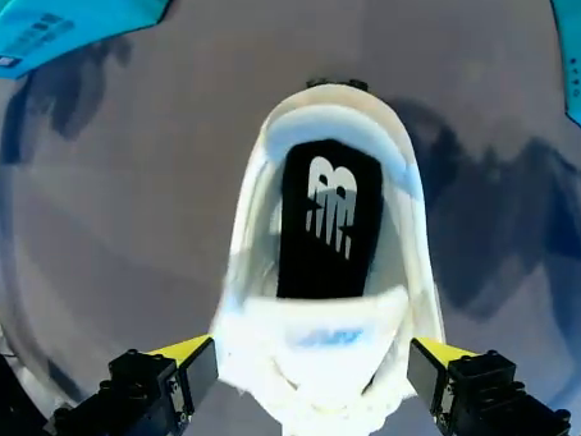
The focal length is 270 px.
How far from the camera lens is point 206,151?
0.660 ft

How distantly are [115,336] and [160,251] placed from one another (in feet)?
0.489

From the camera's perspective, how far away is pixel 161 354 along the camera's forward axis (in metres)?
0.079

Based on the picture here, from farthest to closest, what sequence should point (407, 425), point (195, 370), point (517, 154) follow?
1. point (407, 425)
2. point (517, 154)
3. point (195, 370)

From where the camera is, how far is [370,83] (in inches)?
6.97

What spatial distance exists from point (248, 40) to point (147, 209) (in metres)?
0.165

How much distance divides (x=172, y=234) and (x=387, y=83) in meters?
0.211

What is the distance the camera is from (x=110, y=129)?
20.9cm

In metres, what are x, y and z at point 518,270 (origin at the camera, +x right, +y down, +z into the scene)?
(0.214, 0.044, 0.183)

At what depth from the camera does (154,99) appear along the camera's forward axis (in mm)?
199

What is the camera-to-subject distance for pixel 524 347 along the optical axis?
0.193 m

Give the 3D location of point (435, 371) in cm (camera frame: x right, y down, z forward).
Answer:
(4.9, 5.1, 7.1)

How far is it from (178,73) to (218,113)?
5.8 cm

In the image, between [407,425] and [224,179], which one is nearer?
[224,179]

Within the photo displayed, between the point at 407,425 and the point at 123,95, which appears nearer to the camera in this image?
the point at 123,95

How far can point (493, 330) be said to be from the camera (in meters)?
0.196

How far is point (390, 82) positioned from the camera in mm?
175

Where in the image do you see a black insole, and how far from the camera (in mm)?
(328, 218), 154 mm

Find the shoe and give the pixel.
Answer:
[328, 312]

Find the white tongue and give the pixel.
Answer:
(323,339)
